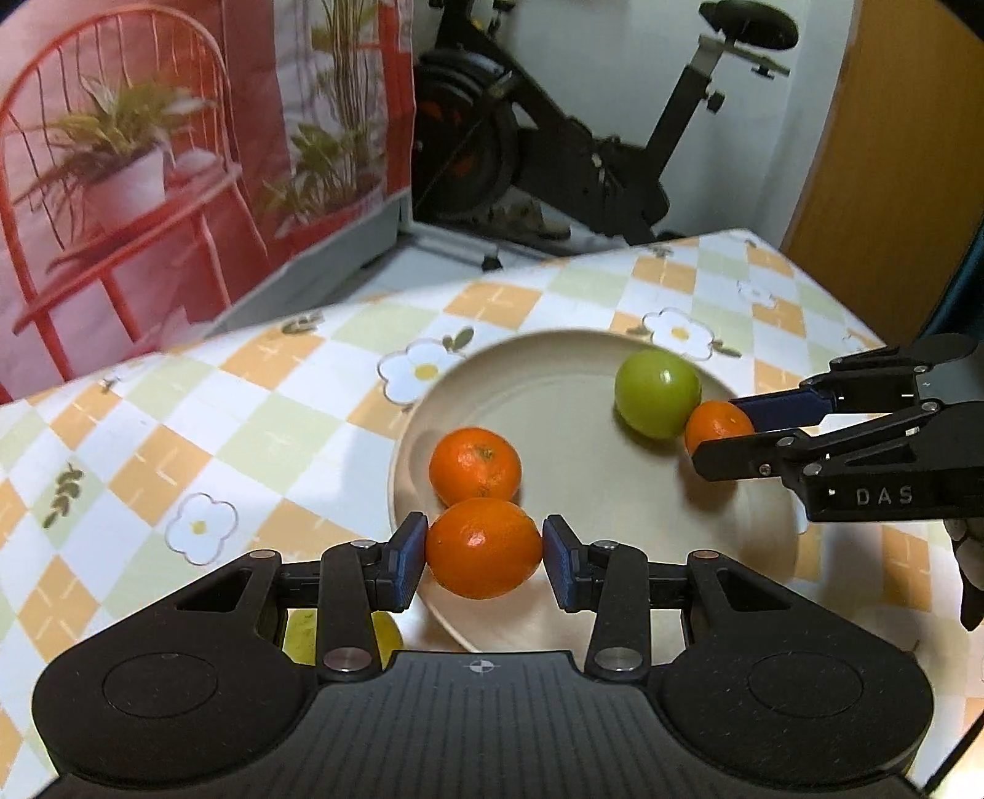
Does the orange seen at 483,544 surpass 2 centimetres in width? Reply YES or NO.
YES
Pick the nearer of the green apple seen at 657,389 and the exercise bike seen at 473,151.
green apple
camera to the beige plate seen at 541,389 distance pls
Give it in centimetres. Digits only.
25.6
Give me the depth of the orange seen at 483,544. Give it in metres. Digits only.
0.138
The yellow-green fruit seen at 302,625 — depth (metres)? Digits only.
0.139
